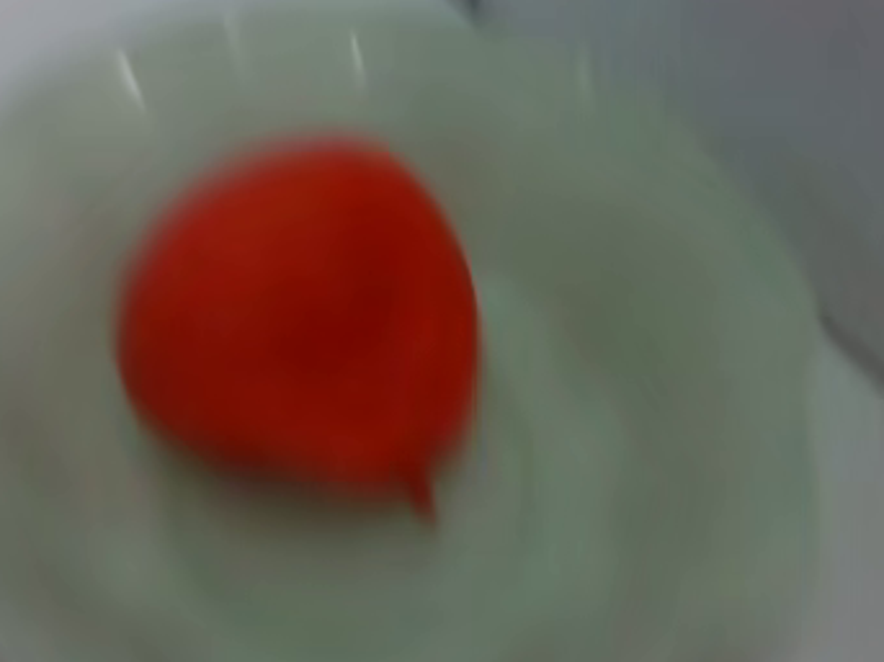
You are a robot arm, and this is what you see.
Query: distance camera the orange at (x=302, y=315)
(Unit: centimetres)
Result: About 35.2 centimetres.
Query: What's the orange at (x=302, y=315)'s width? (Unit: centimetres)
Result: About 8.4 centimetres.
